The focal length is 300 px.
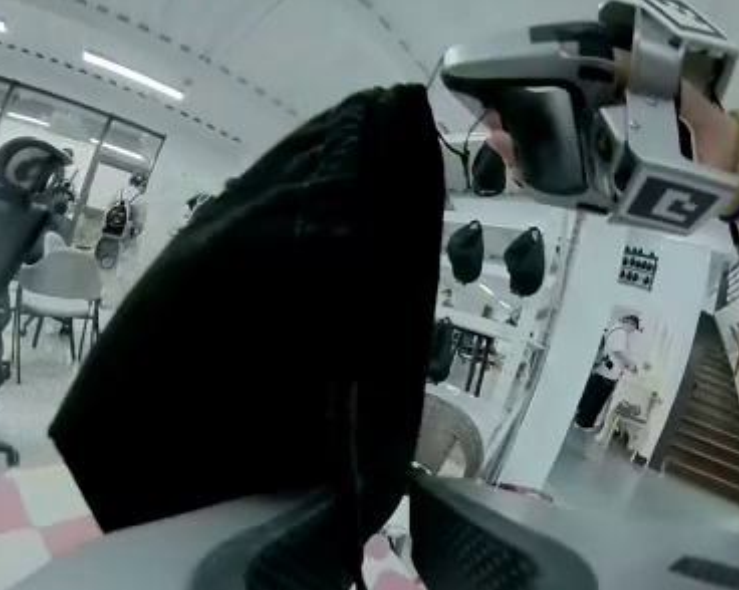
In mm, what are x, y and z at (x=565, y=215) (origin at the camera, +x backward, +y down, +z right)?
(-1117, -346, 805)

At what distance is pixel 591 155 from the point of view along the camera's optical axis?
15.5cm

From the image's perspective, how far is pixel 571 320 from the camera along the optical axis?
129.5 cm

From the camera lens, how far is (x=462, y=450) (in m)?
0.969

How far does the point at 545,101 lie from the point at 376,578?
47.3cm

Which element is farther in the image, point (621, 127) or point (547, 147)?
point (547, 147)

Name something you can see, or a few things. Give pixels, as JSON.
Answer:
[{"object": "thin black drawstring", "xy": [358, 520]}]

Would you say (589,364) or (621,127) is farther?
(589,364)

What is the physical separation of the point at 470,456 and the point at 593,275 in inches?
42.13

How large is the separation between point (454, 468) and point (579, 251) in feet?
3.841

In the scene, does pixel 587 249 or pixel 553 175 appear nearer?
pixel 553 175

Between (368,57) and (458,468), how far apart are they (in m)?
2.987

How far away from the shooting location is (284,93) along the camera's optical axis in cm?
309.7

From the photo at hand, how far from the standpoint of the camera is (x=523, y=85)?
159 millimetres

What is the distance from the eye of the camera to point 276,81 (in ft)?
9.491

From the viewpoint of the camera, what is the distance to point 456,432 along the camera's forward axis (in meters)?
1.016

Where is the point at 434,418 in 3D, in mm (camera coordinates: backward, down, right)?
(-1088, 474, 252)

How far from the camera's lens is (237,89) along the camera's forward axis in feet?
9.957
